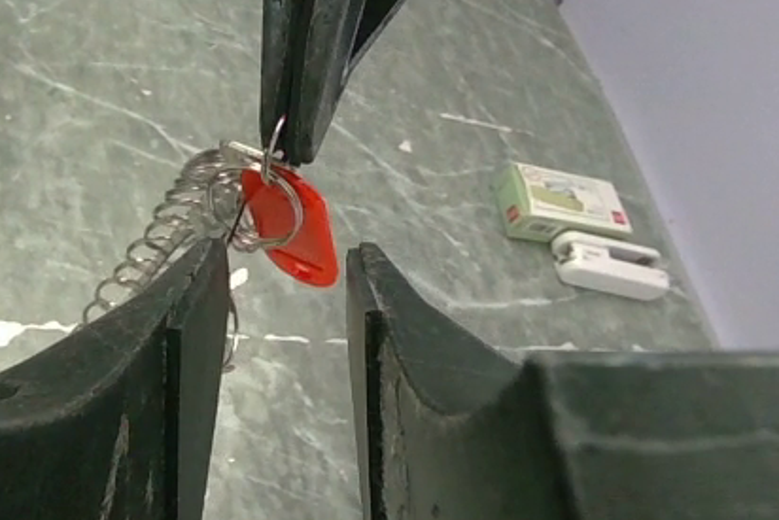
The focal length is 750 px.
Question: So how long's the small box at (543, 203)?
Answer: 116 mm

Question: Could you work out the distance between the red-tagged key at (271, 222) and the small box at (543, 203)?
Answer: 481 mm

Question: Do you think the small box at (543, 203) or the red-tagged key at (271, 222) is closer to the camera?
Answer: the red-tagged key

